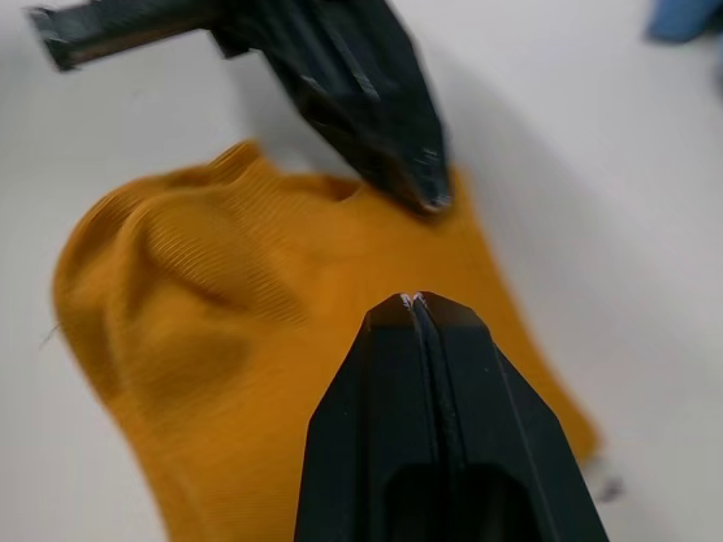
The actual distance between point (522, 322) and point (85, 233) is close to 0.111 metres.
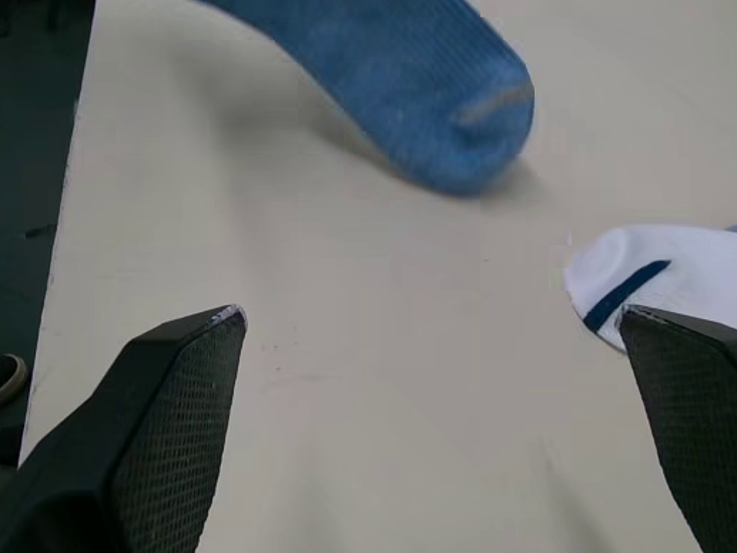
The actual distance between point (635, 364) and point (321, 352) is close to 0.126 metres.
